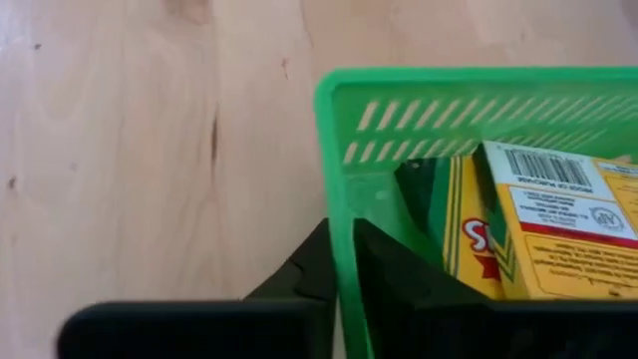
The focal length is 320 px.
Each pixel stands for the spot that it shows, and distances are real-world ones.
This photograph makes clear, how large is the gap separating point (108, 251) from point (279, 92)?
10.5 cm

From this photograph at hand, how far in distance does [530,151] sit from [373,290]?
9.2 cm

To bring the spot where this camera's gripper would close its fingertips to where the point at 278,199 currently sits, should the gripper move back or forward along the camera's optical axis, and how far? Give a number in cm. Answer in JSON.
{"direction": "forward", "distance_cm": 3.7}

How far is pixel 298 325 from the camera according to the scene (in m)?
0.035

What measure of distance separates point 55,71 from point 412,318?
0.634 feet

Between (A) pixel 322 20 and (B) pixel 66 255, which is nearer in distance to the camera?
(B) pixel 66 255

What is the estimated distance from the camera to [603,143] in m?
0.138

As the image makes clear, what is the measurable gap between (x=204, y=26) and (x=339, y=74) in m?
0.115

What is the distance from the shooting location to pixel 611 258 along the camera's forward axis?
0.103 m

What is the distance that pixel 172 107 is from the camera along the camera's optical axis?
0.513 ft

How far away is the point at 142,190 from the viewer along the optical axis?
0.144 m

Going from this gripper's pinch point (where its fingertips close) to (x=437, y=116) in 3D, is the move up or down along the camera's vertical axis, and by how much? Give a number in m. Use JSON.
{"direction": "up", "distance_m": 0.039}

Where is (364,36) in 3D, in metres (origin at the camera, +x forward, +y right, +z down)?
(0.174, 0.025, -0.076)

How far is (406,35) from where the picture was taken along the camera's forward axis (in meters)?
0.175

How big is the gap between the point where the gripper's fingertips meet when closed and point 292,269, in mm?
43

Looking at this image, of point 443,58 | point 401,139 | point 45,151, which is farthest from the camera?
point 443,58

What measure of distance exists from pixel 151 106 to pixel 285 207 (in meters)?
0.082

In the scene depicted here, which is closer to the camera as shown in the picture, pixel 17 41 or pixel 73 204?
pixel 73 204

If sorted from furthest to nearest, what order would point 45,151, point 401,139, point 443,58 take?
point 443,58, point 45,151, point 401,139

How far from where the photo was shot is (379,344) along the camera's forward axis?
7.9 cm

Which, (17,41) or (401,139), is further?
(17,41)

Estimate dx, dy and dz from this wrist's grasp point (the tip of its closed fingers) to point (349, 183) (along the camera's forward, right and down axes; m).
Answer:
(0.036, 0.004, -0.016)

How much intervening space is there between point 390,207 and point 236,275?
0.236 feet

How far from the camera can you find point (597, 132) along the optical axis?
0.130 meters

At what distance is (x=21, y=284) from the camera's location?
131 millimetres

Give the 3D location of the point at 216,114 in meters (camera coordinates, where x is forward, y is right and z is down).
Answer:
(0.157, -0.049, -0.031)

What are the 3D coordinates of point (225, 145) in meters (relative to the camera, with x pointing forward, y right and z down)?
(0.152, -0.043, -0.015)
